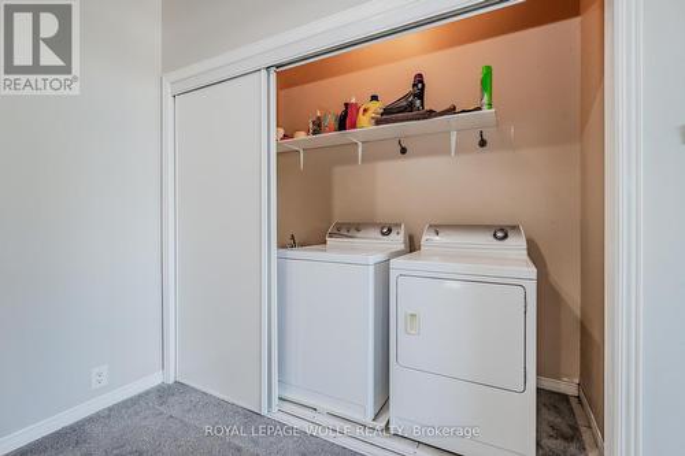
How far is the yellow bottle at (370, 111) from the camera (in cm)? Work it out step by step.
Opposite edges: (375, 94), (365, 127)
True size ≈ 24.9 cm
Size in pixels = √((375 − 365)² + (127 − 94)²) = 34 px
Focal length ≈ 320 px
Depth = focal length × true size ÷ size in pixels = 320 × 24.9 ÷ 34 = 234.4 cm
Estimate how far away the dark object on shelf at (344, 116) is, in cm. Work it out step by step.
Opposite edges: (344, 102), (341, 131)
True size ≈ 21.2 cm
Size in pixels = √((344 − 341)² + (131 − 102)²) = 29 px
Depth = focal length × true size ÷ size in pixels = 320 × 21.2 ÷ 29 = 233.9 cm
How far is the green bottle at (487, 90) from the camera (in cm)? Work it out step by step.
Opposite edges: (486, 65), (486, 109)
True size ≈ 26.2 cm
Size in pixels = 109 − 65 = 44 px
Depth = focal length × true size ÷ size in pixels = 320 × 26.2 ÷ 44 = 190.5 cm
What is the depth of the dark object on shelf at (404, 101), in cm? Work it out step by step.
Opposite edges: (422, 73), (383, 115)
True size ≈ 38.5 cm
Size in pixels = √((422 − 383)² + (115 − 73)²) = 57 px
Depth = focal length × true size ÷ size in pixels = 320 × 38.5 ÷ 57 = 216.1 cm
